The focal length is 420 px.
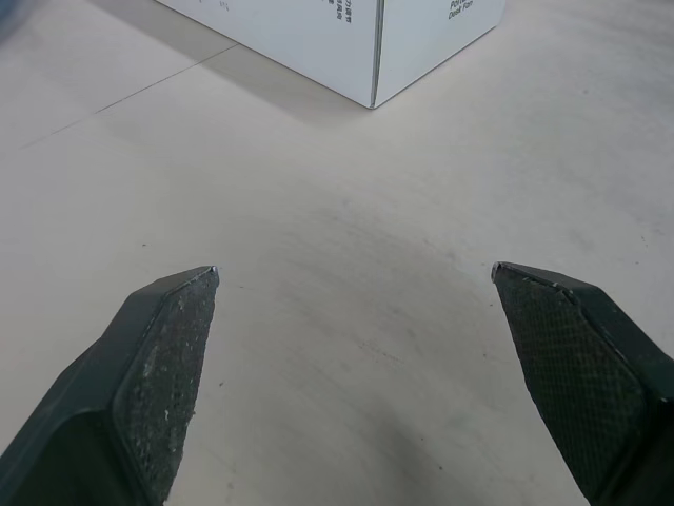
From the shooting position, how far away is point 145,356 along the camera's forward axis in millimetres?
63

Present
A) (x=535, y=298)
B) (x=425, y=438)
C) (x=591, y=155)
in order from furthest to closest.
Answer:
(x=591, y=155) > (x=425, y=438) > (x=535, y=298)

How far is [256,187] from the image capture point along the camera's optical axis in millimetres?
210

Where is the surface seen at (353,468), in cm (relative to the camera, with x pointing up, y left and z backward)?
(-6.7, -0.5, -12.9)

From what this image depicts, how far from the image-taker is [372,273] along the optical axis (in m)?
0.176

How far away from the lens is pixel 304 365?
151mm

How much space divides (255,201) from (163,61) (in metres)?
0.165

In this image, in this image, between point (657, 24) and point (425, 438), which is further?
point (657, 24)

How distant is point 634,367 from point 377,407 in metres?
0.093

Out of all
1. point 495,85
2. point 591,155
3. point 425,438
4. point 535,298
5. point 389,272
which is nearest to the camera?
point 535,298

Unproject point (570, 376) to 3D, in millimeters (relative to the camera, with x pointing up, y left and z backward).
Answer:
(-22, -41, -73)

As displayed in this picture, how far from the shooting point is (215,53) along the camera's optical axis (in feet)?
0.967

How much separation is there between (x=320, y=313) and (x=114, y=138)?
6.82 inches

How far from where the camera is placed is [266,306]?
0.167m

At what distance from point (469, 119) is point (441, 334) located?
5.59 inches

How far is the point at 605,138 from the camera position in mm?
229

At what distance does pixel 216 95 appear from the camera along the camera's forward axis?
0.866 ft

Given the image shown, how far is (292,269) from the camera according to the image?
7.01 inches

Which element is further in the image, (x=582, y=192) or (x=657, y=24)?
(x=657, y=24)

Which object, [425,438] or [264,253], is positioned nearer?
[425,438]

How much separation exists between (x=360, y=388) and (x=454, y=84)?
20.7cm

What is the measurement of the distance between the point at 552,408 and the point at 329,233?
0.411ft

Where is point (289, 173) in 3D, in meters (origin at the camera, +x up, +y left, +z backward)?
(0.042, 0.025, -0.216)
